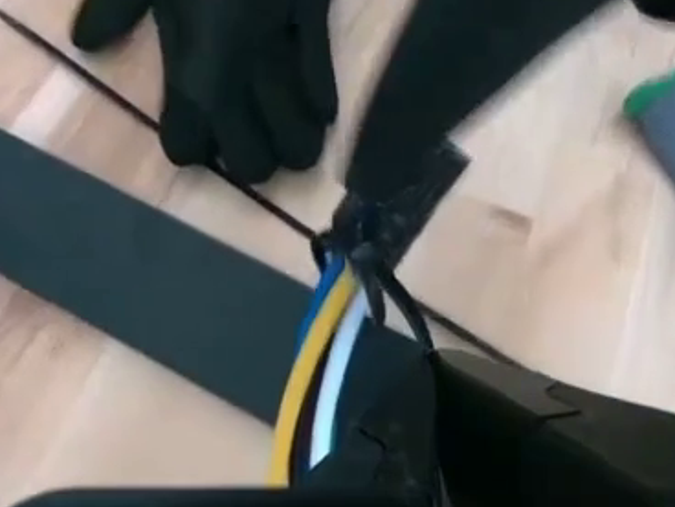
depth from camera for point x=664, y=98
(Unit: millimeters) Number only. 240
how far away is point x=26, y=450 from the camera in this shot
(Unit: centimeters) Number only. 21.1
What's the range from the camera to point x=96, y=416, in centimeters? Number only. 21.5
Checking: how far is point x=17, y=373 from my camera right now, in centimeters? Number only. 22.2
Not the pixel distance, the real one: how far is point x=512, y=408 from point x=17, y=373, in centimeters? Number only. 20.8
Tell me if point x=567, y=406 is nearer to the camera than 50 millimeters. no
